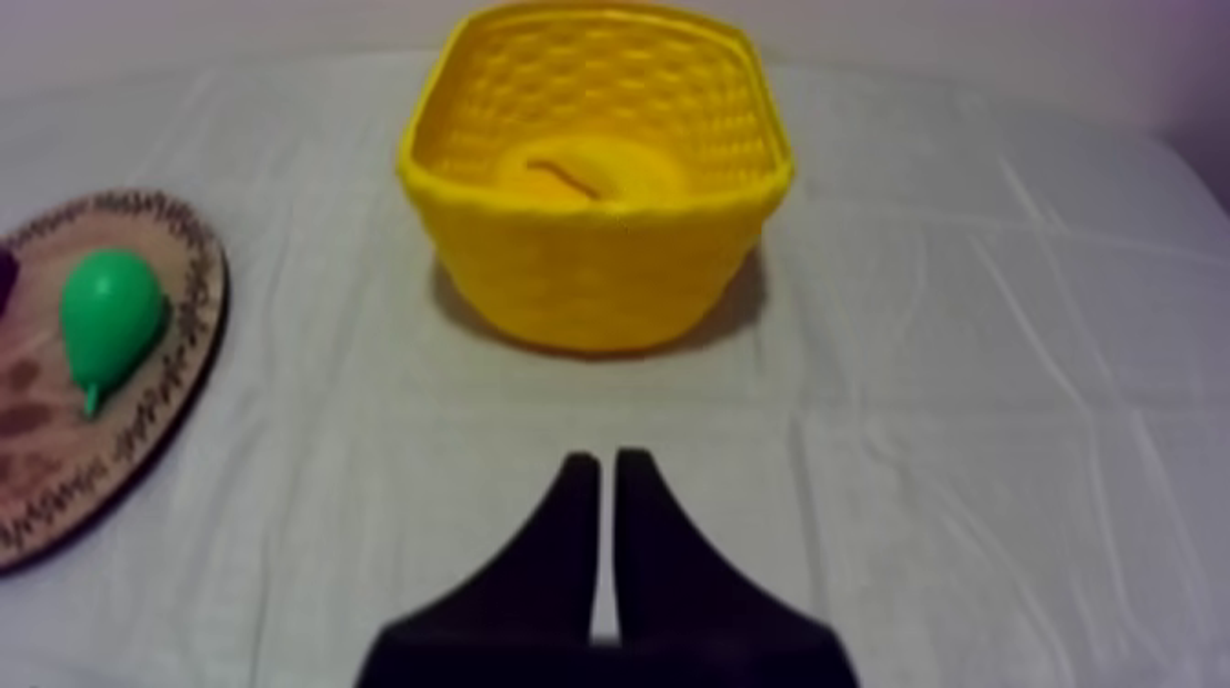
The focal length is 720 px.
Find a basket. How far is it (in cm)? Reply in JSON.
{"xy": [595, 275], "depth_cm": 31.0}
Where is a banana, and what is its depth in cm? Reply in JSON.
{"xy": [577, 174], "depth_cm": 45.8}
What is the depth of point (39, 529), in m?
0.252
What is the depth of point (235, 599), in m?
0.261
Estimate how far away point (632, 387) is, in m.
0.354
